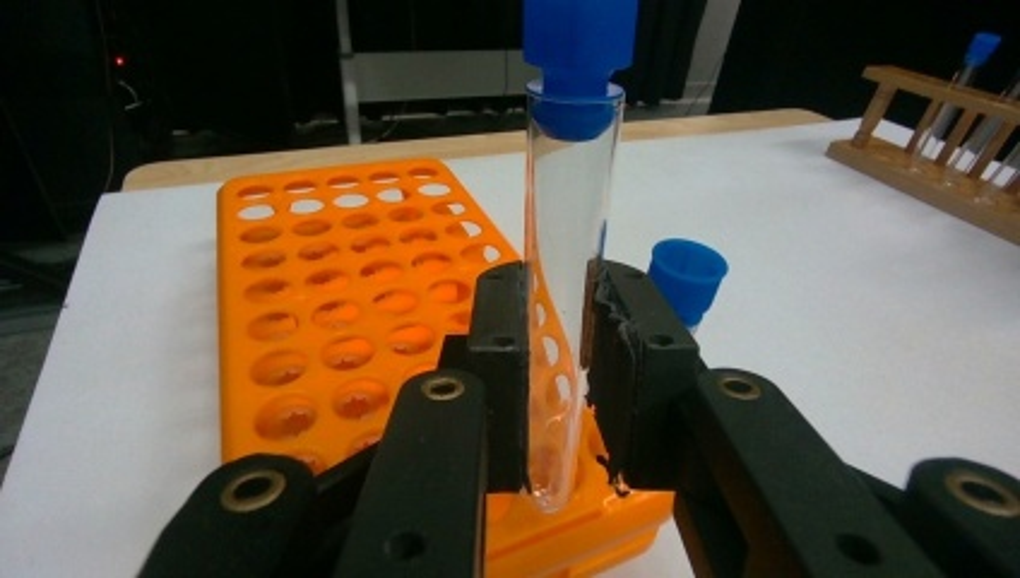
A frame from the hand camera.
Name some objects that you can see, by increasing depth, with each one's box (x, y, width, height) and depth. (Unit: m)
- blue tube cap: [524, 0, 114, 142]; 0.073 m
- blue tube cap: [650, 238, 79, 90]; 0.113 m
- orange tube rack: [217, 159, 454, 417]; 0.218 m
- blue tube cap: [965, 31, 36, 36]; 0.401 m
- wooden test tube rack: [828, 67, 192, 179]; 0.427 m

